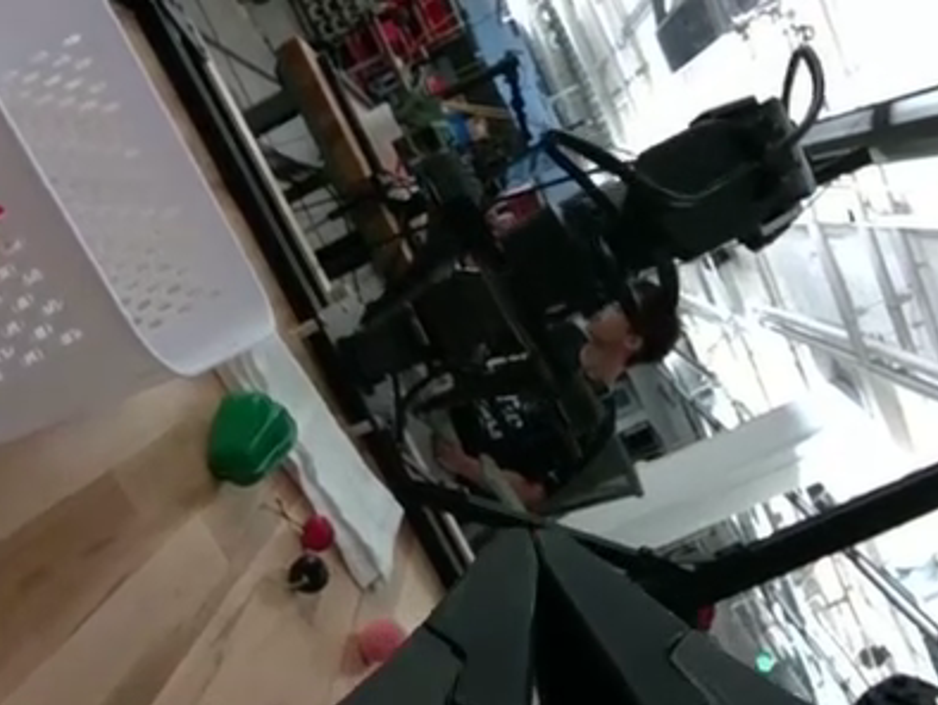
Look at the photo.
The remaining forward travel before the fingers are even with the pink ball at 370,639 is 14 in.
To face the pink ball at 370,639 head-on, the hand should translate 3 in left and 10 in down.
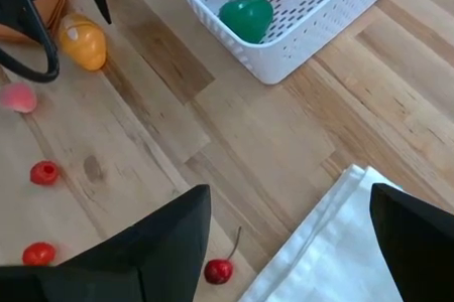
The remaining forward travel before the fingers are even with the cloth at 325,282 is 4 in.
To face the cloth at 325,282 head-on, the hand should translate 2 in right and 5 in down.
